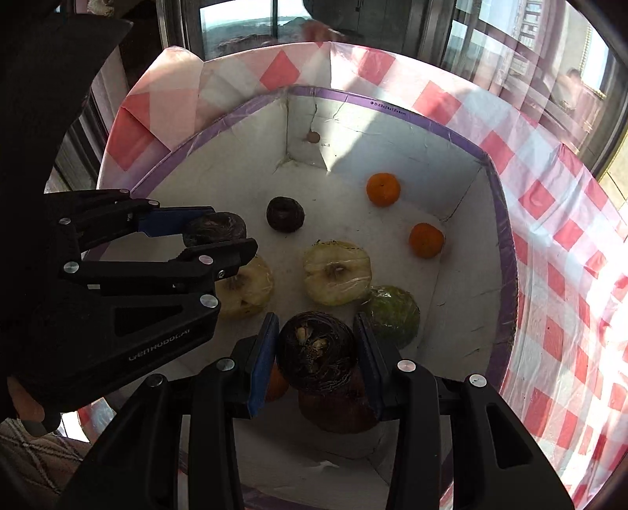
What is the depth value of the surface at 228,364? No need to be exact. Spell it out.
eight centimetres
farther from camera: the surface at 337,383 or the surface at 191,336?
the surface at 337,383
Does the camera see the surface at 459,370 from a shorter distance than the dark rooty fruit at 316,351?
no
